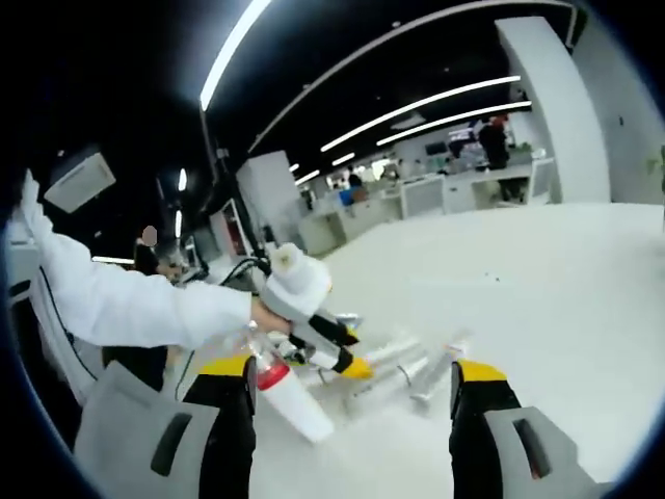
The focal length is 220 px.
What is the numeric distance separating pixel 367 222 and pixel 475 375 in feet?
9.145

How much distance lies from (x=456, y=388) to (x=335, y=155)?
218.39 inches

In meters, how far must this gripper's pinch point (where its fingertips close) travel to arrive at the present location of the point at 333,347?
0.147

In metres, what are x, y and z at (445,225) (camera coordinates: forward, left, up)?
(0.807, -0.393, 0.136)

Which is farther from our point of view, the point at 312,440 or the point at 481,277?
the point at 481,277

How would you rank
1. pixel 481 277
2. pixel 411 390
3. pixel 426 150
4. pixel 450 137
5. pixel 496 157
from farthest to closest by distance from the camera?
1. pixel 426 150
2. pixel 450 137
3. pixel 496 157
4. pixel 481 277
5. pixel 411 390

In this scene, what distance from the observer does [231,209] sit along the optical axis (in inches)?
29.42

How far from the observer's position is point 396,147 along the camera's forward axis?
15.762 feet

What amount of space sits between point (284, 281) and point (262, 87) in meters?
3.165

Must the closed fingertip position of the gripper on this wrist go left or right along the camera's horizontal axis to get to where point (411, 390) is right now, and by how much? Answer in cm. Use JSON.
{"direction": "right", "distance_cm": 7.1}

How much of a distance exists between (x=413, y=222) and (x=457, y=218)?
9.41 inches

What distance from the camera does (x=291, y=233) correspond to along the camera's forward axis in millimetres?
4256

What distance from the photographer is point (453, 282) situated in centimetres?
42.5

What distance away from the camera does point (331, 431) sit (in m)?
0.204

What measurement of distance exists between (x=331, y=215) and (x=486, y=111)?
13.598 feet

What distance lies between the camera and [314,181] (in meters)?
5.152

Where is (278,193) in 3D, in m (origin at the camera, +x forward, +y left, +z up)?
(4.219, 1.383, 1.337)

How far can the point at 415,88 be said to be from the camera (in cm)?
312.8

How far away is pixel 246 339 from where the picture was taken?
0.166 meters

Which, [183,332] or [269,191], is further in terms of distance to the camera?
[269,191]

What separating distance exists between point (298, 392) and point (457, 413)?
15.5cm

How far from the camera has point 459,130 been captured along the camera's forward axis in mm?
3775

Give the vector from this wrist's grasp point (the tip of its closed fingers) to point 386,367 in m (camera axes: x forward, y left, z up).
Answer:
(0.155, -0.045, -0.099)

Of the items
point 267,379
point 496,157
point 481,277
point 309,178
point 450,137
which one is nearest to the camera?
point 267,379

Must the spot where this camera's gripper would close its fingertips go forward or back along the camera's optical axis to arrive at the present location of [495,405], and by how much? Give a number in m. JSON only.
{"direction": "back", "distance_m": 0.071}

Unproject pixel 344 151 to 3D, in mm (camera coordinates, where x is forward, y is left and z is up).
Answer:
(4936, 51, 2646)
